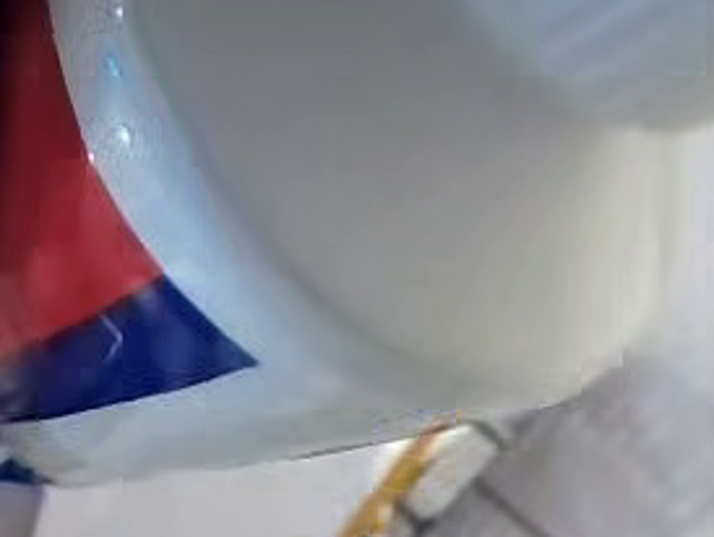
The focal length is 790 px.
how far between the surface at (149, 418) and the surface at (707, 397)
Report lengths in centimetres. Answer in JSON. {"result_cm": 63.0}
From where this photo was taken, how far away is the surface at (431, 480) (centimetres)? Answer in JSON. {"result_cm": 65.9}
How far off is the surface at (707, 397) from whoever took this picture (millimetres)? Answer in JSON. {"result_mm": 636}
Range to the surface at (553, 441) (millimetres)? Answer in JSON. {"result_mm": 727}
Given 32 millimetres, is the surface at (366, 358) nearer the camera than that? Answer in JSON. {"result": false}
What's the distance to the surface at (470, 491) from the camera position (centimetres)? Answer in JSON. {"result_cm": 79.8}
